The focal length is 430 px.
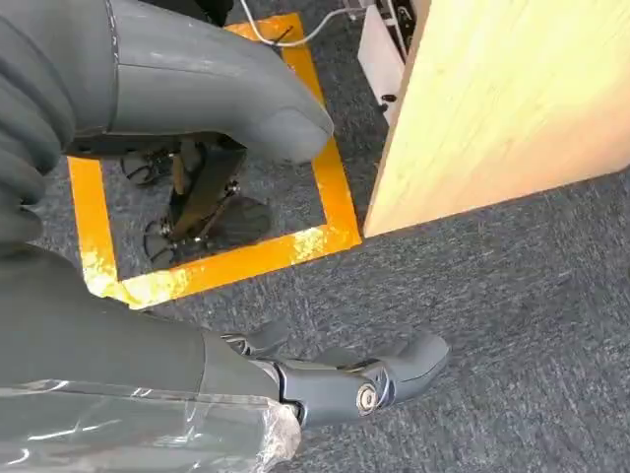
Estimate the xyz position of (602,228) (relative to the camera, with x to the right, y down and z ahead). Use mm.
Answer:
(605, -17, 861)

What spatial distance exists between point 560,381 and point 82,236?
0.943m

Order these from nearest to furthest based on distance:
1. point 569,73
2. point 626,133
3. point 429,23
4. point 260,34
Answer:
point 429,23
point 569,73
point 626,133
point 260,34

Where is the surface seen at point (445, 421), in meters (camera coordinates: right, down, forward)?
(0.230, 0.325, 0.734)

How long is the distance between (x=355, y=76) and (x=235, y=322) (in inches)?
23.59

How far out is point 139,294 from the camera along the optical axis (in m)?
0.798

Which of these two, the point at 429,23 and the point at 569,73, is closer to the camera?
the point at 429,23

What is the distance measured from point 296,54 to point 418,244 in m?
0.515

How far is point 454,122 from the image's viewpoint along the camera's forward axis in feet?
1.622

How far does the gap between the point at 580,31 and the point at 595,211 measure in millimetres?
610

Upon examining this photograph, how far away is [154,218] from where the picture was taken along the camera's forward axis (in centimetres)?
85.5

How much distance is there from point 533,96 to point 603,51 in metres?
0.079

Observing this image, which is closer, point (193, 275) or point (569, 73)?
point (569, 73)

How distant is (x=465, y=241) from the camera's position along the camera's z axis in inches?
33.10

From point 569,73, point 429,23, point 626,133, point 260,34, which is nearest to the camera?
point 429,23

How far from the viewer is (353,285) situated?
807 millimetres

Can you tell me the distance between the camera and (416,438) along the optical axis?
0.725m

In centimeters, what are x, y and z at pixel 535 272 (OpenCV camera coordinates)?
(44.1, 7.2, 82.5)

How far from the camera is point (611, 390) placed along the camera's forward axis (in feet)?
2.479

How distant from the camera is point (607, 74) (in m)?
0.483

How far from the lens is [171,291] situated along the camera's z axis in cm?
79.7

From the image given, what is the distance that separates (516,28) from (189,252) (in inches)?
25.79
